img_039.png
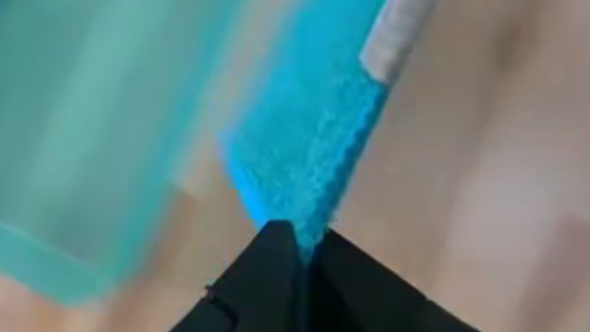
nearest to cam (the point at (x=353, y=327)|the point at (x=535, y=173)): the point at (x=353, y=327)
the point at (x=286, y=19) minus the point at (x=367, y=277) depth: 29.5 centimetres
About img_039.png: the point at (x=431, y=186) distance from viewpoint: 35.9 centimetres
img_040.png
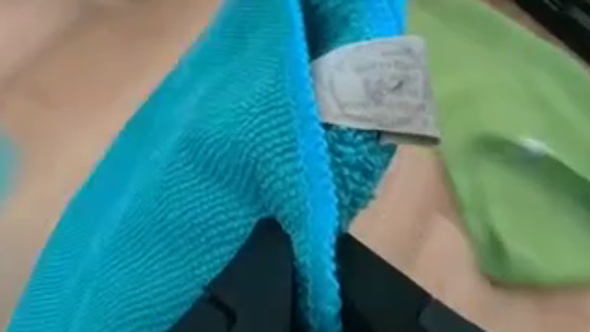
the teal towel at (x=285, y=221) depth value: 9.8 centimetres
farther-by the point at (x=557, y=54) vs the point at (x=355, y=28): 47.9 centimetres
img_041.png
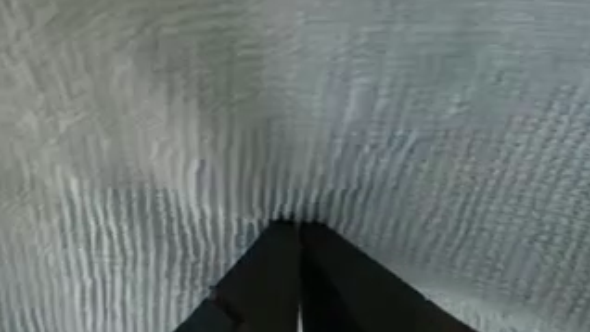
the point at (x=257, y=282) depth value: 8.0 centimetres
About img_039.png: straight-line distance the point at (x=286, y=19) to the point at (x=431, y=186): 13.6 centimetres
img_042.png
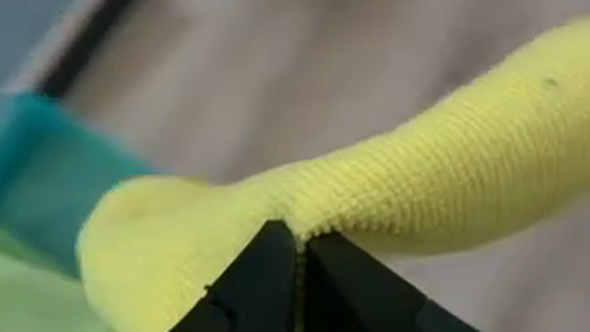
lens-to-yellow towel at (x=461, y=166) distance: 11.7 centimetres
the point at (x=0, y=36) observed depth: 132.0 centimetres
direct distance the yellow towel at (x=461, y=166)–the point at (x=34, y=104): 33.4 centimetres
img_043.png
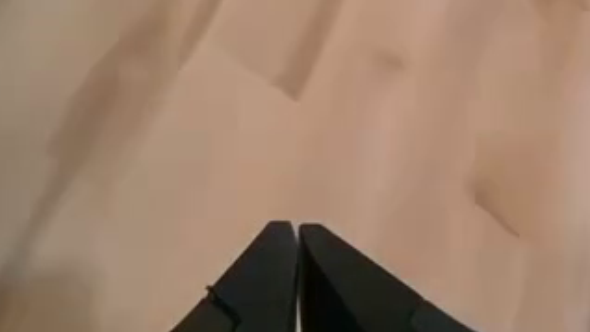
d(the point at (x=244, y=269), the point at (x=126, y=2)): 13.2 centimetres
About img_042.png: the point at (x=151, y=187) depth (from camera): 14.5 centimetres
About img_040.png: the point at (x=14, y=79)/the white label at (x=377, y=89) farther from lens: the point at (x=14, y=79)
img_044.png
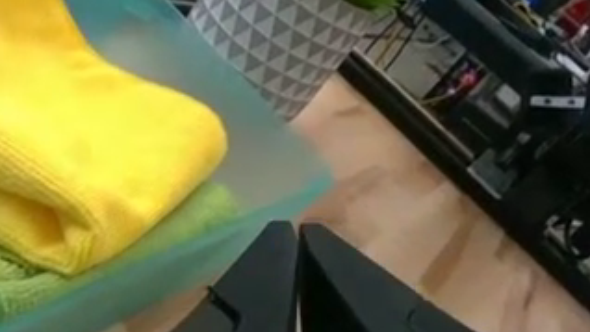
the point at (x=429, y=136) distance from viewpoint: 60.9 centimetres
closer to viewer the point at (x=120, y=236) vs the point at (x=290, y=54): the point at (x=120, y=236)
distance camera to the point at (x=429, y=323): 7.0 centimetres
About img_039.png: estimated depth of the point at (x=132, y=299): 37.5 centimetres
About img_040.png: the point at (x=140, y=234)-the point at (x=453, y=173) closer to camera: the point at (x=140, y=234)
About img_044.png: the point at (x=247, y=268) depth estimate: 8.6 centimetres
